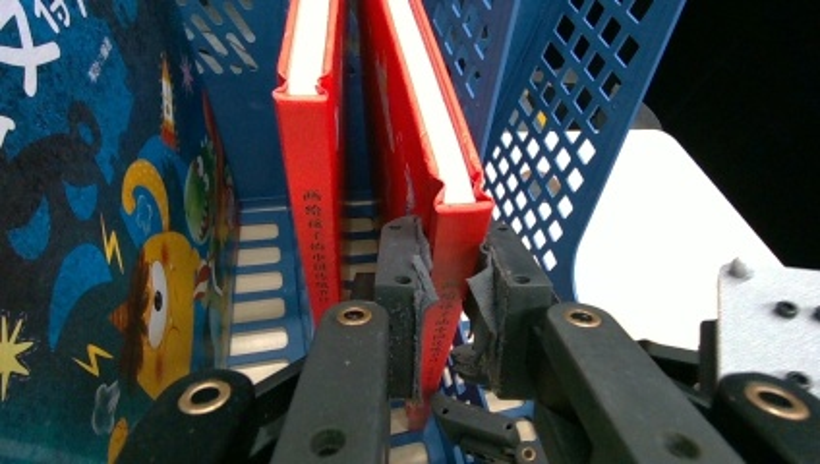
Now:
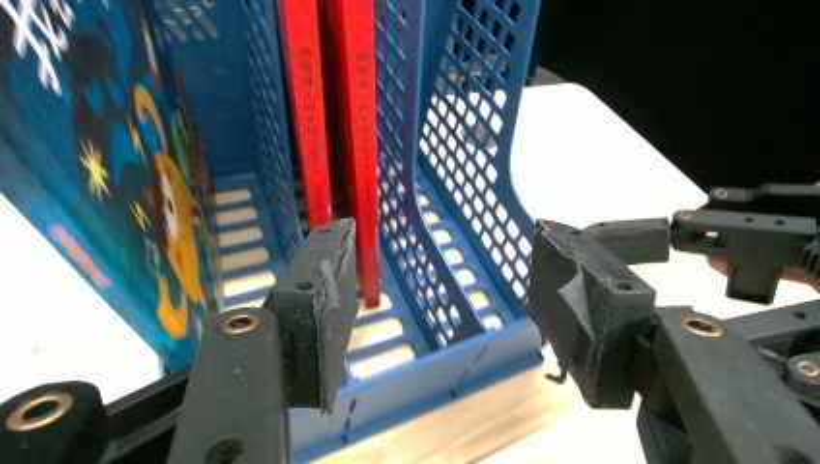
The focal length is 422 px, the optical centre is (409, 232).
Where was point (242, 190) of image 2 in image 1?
[270, 226]
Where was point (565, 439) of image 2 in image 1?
out of view
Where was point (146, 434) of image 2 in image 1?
on the gripper
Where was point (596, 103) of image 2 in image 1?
[684, 158]
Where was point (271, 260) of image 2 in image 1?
[286, 315]
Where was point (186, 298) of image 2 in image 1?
hidden
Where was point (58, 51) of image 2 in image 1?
out of view
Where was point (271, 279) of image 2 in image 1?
[283, 339]
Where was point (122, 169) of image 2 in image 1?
[70, 311]
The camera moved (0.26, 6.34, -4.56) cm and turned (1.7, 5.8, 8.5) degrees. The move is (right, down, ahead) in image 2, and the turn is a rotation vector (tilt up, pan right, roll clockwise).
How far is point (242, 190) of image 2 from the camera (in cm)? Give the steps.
In image 1: (270, 226)
Lens distortion: small
With the camera's turn undone = (270, 226) rotated by (-1.7, -5.8, -8.5) degrees = (222, 263)
Parallax in y = 263 − 190 = 73 px
Pixels from centre = 263 − 232 = 31 px
Depth = (focal length × move down − pixels from centre × move ahead) ÷ parallax = (422 × 6.34 − 31 × (-4.56)) ÷ 73 = (2675.48 − (-141.36)) ÷ 73 = 2816.84 ÷ 73 = 38.6 cm
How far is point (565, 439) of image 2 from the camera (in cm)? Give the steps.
In image 1: out of view, so can't triangulate
Estimated depth ≈ 30.1 cm
